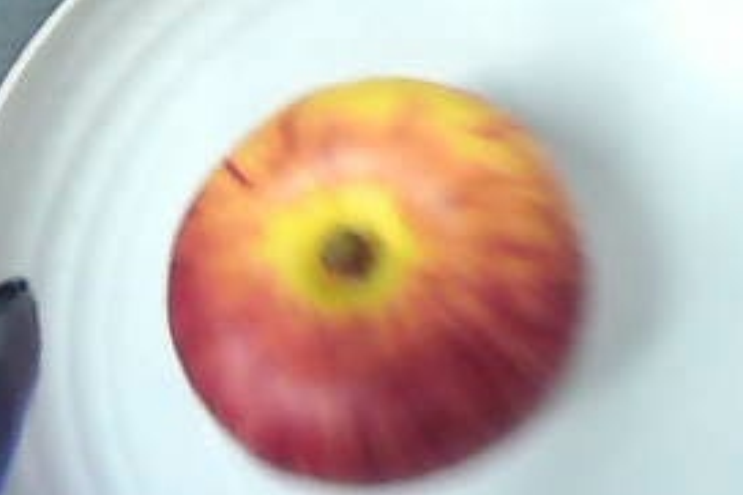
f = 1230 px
camera range to the apple at <378, 258>: 0.189 m
object width the apple at <378, 258>: 0.066 m
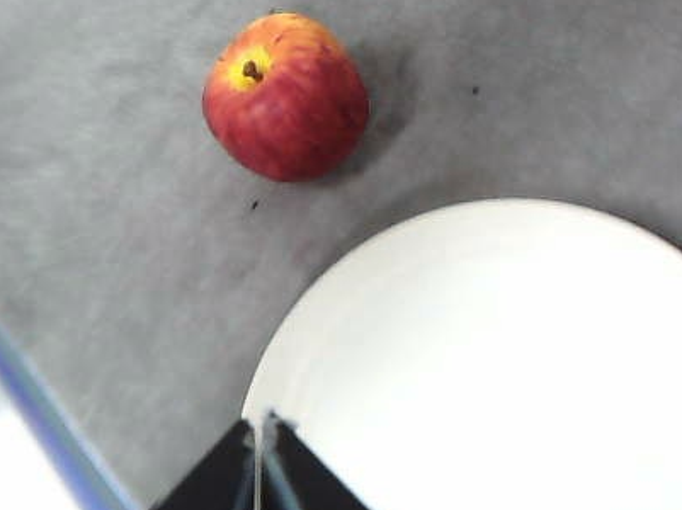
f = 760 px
camera range to the apple at <283, 96>: 0.331 m
